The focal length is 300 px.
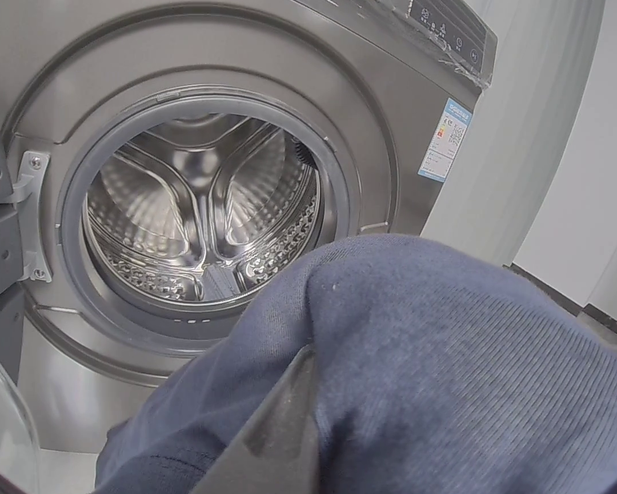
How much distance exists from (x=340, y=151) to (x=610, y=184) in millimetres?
2451

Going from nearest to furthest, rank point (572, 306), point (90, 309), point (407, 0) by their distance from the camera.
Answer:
point (407, 0) → point (90, 309) → point (572, 306)

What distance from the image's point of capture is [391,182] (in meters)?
0.36

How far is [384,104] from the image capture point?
293 mm

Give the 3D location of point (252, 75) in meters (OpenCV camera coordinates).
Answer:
(-0.054, -0.152, 0.237)

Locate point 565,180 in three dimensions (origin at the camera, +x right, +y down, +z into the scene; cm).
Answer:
(195.4, -42.8, 172.5)

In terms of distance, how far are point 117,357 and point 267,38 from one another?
0.40 meters

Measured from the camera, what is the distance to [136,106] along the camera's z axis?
20.9cm

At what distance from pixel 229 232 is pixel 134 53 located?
0.47 m

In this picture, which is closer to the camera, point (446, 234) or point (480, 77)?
point (480, 77)

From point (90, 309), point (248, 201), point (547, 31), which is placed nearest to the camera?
point (90, 309)

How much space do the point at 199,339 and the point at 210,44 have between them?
341mm

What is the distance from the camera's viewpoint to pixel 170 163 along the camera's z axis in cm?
50.9

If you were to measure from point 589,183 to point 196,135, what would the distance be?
2540 millimetres

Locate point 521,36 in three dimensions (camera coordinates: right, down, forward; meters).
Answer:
(1.008, -0.961, 0.956)

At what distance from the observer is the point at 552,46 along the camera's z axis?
1.09 metres

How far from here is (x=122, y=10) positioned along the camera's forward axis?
160 mm

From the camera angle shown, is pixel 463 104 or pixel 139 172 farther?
pixel 139 172

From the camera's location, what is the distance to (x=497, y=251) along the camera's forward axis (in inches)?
72.47

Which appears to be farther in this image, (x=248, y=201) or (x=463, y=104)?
(x=248, y=201)

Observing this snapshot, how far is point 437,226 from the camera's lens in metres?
1.33

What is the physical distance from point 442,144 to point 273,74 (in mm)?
248

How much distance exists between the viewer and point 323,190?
13.73 inches
